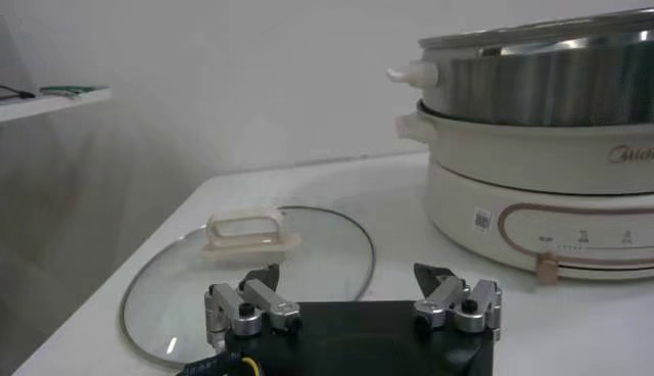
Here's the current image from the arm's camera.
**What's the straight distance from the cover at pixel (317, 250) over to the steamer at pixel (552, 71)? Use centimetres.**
Best guess: 29.4 centimetres.

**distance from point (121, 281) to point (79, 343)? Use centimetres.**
Just about 9.6 centimetres.

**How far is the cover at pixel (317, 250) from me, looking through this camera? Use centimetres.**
About 41.2 centimetres from the camera.

